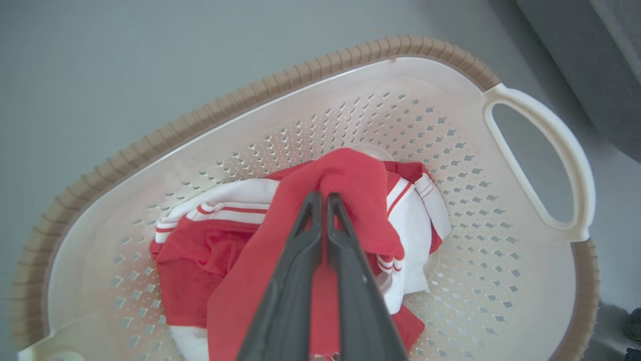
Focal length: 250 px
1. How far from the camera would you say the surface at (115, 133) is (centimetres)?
25.2cm
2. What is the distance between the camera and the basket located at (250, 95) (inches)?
5.6in
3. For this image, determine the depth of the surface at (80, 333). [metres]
0.115m
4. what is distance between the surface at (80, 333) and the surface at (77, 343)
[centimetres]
0.5cm
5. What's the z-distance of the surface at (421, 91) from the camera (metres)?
0.199m
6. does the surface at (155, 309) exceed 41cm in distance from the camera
No
